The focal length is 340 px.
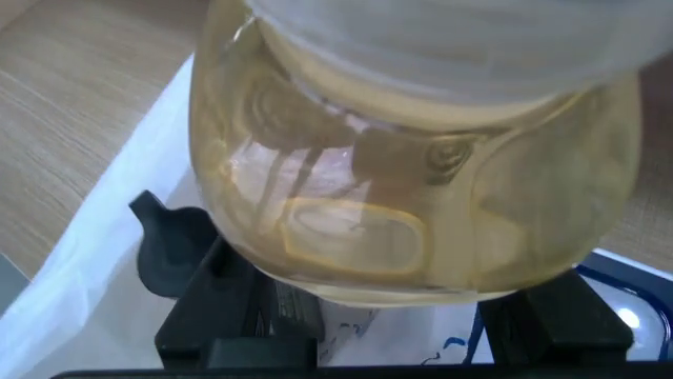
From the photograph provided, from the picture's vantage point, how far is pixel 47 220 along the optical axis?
291 millimetres

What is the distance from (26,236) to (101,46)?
24.6 cm

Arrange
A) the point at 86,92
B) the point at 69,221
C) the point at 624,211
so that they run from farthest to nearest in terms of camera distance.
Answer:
the point at 86,92 > the point at 69,221 > the point at 624,211

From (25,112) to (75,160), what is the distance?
0.116 m

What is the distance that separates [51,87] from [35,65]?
0.196 ft

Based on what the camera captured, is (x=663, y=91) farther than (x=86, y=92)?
No

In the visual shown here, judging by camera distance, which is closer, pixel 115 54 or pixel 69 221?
pixel 69 221

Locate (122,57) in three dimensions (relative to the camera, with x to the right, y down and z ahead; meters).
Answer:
(-0.246, -0.152, 0.391)

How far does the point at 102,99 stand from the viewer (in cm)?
35.9

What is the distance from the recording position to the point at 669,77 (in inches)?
11.25

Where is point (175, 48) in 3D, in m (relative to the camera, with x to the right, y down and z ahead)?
(-0.182, -0.159, 0.384)

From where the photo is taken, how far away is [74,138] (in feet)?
1.102

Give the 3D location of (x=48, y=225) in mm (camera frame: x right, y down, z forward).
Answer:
(-244, 31, 288)

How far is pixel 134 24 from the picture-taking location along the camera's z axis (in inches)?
16.60

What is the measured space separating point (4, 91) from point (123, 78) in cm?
15.4

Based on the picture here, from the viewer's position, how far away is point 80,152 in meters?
0.325

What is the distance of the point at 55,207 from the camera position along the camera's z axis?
0.297m

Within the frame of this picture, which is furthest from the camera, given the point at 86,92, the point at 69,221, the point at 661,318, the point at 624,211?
the point at 86,92

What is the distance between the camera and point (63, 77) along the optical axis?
388 millimetres

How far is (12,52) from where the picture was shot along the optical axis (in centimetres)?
43.1

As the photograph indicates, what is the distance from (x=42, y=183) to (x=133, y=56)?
0.171 meters

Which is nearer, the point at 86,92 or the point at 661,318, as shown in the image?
the point at 661,318

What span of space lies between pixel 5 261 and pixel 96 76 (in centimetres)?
21.2
